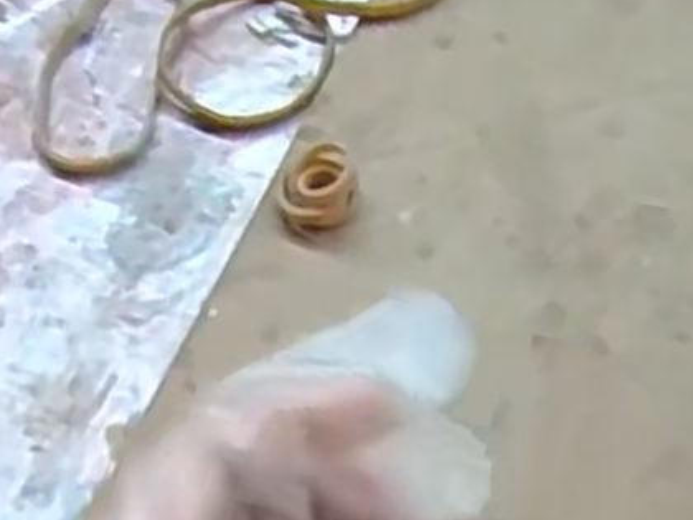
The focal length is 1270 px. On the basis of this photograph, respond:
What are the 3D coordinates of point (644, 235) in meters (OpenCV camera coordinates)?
(0.080, -0.007, 0.336)

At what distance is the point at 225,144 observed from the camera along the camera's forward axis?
0.359 meters

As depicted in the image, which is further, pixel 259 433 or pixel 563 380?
pixel 563 380

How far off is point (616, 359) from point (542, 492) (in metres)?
0.041

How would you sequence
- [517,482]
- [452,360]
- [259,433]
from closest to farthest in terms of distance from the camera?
[259,433], [452,360], [517,482]

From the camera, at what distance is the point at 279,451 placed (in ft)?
0.764

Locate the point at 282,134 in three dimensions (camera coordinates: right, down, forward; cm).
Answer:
(-1.8, -3.5, 35.6)

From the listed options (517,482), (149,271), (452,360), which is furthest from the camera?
(149,271)

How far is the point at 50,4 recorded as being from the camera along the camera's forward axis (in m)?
0.381

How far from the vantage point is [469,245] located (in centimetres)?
33.6

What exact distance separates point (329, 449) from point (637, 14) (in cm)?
18.9

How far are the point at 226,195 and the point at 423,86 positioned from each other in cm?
6.4

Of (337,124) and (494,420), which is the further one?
(337,124)

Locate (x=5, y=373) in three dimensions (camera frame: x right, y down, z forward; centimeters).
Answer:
(-8.8, 2.9, 33.0)

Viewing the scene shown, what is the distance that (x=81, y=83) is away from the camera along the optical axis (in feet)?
1.212

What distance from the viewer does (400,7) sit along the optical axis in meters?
0.371

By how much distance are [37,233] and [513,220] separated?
5.11 inches

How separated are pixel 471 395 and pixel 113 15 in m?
0.161

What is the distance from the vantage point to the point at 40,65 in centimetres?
37.1

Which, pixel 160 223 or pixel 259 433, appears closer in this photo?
pixel 259 433

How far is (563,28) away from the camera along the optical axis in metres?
0.366

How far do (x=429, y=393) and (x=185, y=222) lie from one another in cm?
11.8

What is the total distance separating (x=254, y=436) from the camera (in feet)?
0.747
